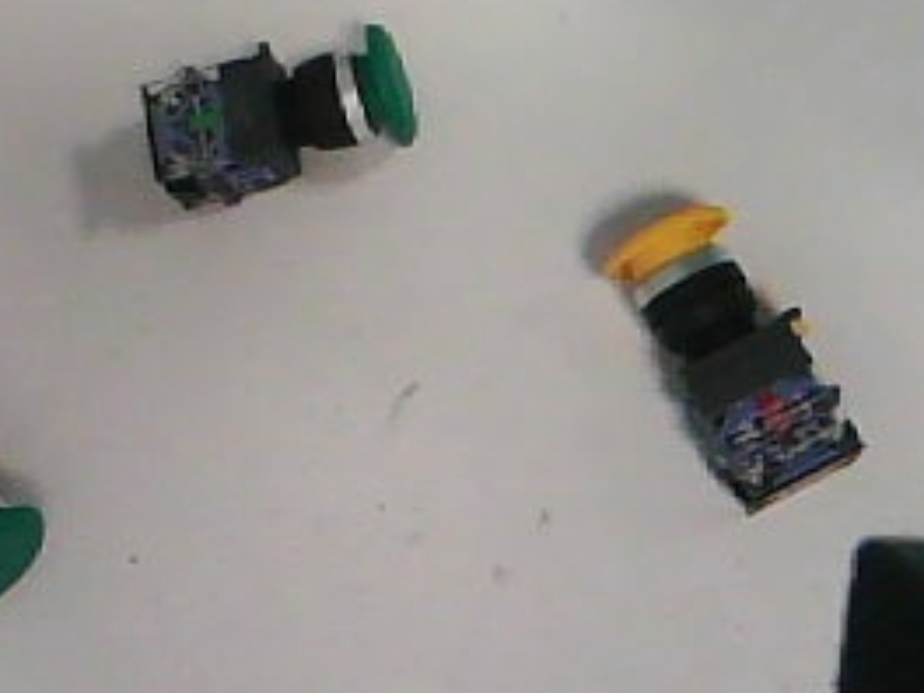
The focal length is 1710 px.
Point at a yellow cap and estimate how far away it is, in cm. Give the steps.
Position in the image: (687, 225)
Opposite edges: (607, 275), (721, 207)
Size in the image = √((721 − 607)² + (275 − 207)²) = 133 px
True size ≈ 3.6 cm
Depth = focal length × true size ÷ size in the image = 1710 × 3.6 ÷ 133 = 46.3 cm
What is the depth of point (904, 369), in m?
0.47
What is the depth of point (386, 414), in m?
0.49
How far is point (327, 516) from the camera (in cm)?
48.5
